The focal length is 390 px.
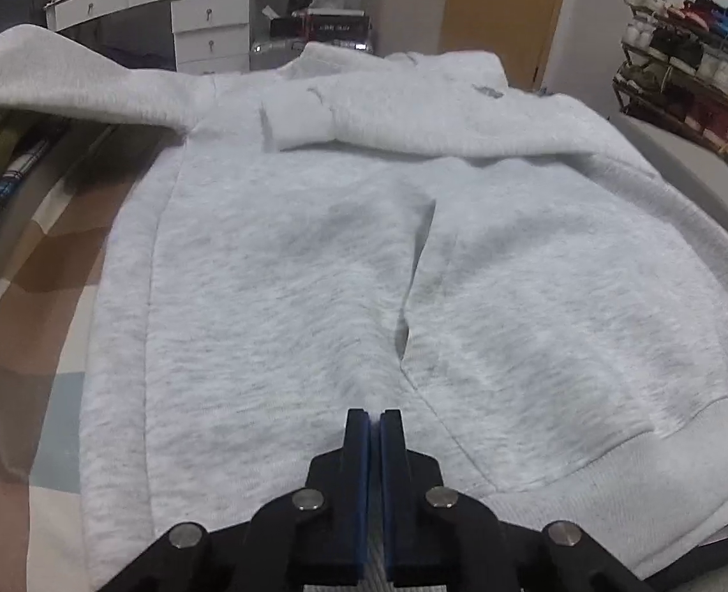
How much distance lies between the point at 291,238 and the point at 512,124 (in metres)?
0.27

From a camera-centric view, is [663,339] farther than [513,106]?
No

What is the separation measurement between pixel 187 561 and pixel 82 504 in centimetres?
8.1

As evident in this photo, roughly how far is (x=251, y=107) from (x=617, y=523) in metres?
0.43

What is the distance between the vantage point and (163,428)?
12.4 centimetres

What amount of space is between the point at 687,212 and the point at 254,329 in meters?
0.37

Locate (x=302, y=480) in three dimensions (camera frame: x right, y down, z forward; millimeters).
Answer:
(-20, 59, 115)

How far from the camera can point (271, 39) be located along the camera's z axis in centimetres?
125.5

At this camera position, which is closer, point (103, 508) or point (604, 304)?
point (103, 508)

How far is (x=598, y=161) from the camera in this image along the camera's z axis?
1.059ft

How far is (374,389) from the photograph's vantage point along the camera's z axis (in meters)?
0.14

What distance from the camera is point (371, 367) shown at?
14.7 cm

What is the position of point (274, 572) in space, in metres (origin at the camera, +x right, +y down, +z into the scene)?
(-0.016, 0.047, 0.054)

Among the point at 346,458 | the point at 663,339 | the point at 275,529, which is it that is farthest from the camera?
the point at 663,339

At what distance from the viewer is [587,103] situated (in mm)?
1751

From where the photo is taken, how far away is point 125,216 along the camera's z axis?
0.21 metres

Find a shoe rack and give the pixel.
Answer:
(690, 80)

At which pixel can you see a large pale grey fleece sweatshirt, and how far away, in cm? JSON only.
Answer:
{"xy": [309, 273], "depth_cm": 19.3}

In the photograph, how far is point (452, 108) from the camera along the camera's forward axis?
0.36m
